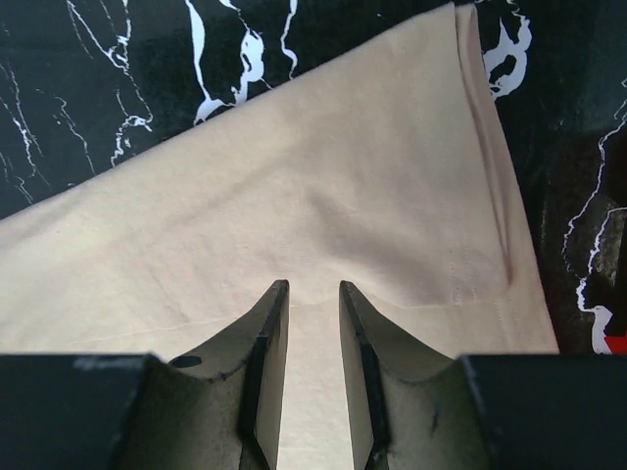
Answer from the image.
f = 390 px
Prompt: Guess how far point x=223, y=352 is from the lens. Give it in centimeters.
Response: 8.1 centimeters, roughly.

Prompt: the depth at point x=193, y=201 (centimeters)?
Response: About 21.3 centimeters.

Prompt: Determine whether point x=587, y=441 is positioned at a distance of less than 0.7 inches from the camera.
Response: No.

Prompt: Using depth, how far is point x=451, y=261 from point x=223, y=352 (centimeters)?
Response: My estimate is 13.8 centimeters.

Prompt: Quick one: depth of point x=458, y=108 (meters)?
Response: Around 0.157 meters.

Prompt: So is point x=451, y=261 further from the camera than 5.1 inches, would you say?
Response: Yes.

